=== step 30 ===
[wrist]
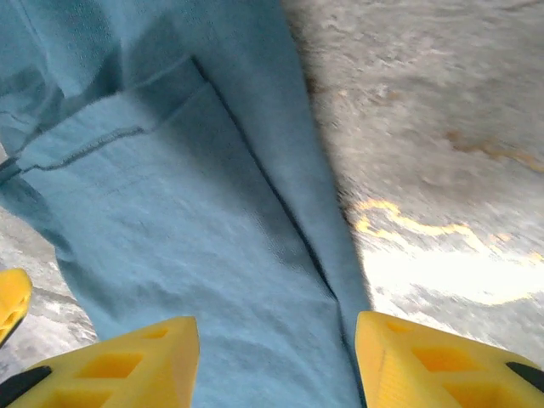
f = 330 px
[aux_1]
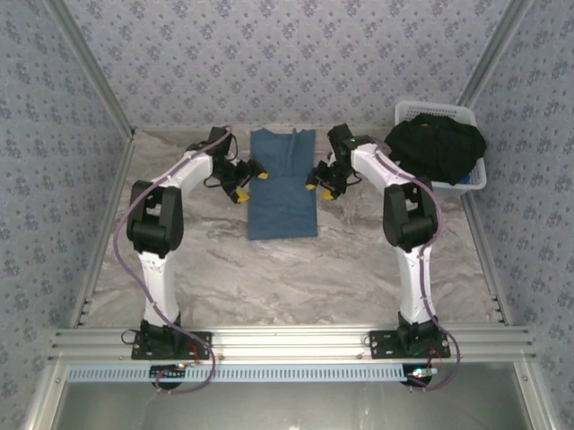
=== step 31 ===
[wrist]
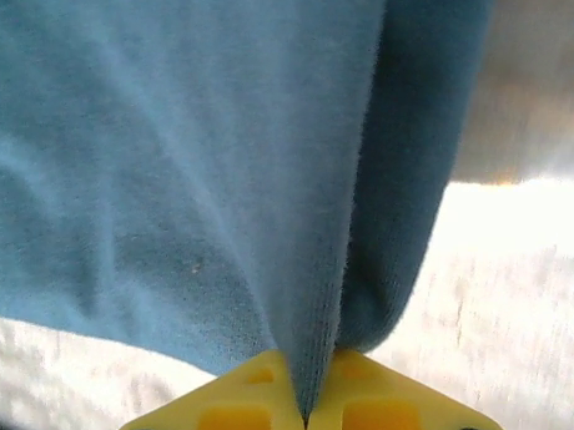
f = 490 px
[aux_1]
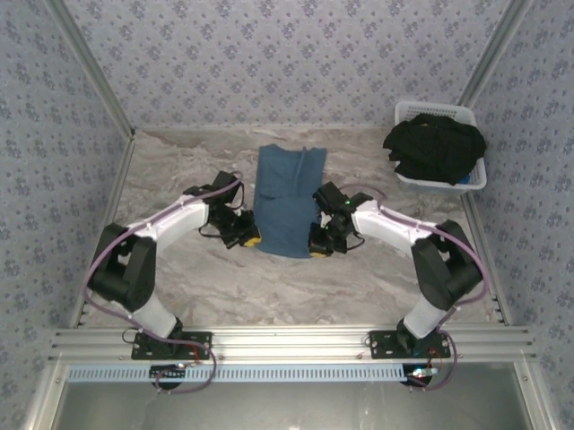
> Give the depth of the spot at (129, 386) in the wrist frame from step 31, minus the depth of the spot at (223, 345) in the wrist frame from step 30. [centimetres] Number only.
5.8
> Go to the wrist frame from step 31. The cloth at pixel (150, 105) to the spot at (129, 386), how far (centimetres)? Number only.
15.6
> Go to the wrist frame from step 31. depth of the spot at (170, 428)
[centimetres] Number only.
6.7
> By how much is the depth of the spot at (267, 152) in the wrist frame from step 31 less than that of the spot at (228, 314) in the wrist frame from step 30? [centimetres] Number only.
5.3
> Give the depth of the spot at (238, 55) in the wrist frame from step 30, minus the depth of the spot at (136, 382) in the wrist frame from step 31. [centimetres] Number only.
-12.5
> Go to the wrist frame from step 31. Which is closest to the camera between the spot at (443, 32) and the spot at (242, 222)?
spot at (443, 32)
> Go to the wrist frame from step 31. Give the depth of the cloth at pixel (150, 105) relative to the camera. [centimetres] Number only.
13.4
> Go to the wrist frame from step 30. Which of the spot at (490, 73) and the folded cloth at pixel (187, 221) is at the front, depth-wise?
spot at (490, 73)
